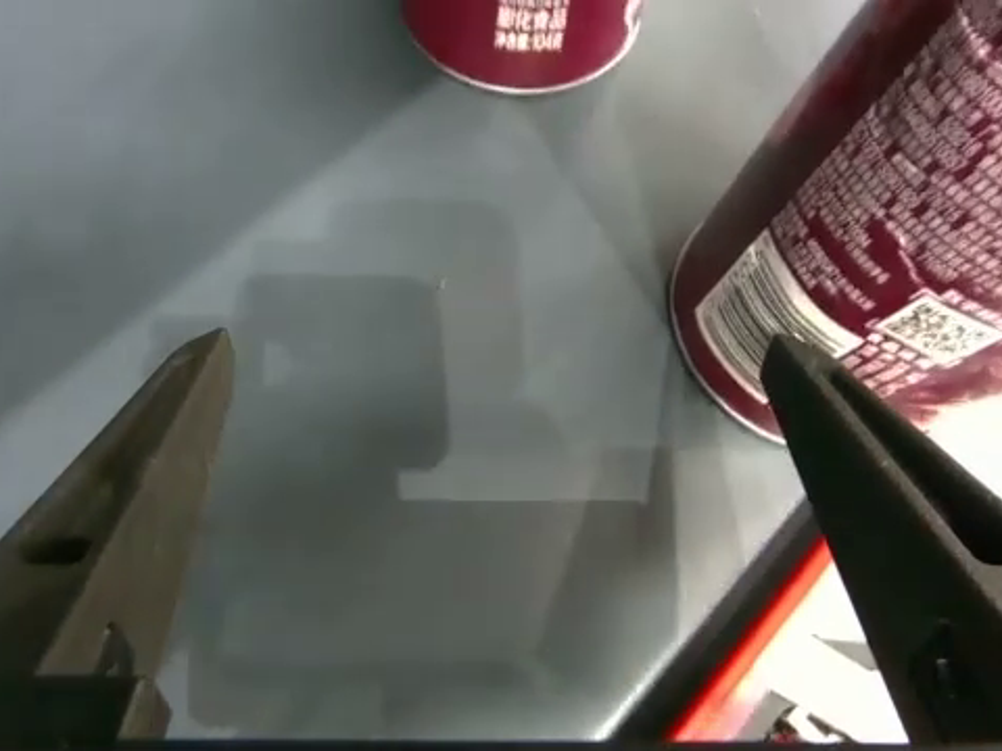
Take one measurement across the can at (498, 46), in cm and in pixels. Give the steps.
Physical size ≈ 5.6 cm
Endpoints: (420, 46), (629, 46)
Size in the image = 629 - 420 = 209 px
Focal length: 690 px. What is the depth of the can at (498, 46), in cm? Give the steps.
Depth = focal length · physical size / size in the image = 690 · 5.6 / 209 = 18.5 cm
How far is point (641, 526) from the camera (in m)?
0.144
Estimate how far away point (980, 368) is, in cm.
11.8
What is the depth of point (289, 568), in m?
0.141
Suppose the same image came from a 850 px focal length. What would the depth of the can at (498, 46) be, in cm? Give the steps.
Depth = focal length · physical size / size in the image = 850 · 5.6 / 209 = 22.8 cm
